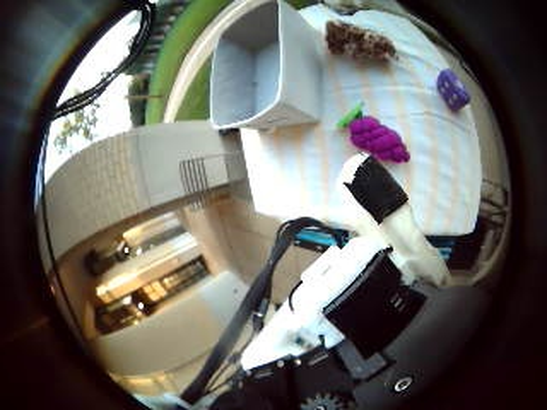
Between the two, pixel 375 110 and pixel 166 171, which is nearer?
pixel 375 110

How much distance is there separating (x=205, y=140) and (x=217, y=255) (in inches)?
148.01

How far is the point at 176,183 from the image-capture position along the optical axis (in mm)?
1084

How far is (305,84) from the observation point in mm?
179

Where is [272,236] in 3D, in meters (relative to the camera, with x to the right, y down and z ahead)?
(0.009, 0.480, 1.749)

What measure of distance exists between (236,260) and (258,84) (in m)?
3.33

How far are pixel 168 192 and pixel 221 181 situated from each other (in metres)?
0.59

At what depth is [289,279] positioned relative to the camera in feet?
6.02

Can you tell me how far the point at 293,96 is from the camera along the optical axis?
0.17 meters

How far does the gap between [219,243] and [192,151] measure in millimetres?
2823

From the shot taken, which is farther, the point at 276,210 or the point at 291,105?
the point at 276,210

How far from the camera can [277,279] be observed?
6.757 ft

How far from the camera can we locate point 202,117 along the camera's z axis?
1.94m

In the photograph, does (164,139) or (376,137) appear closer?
(376,137)

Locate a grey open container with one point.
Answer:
(255, 74)

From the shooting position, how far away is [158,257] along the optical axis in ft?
10.16

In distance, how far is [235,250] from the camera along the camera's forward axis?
280.1cm

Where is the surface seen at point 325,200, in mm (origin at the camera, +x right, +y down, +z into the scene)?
(138, -3, 320)
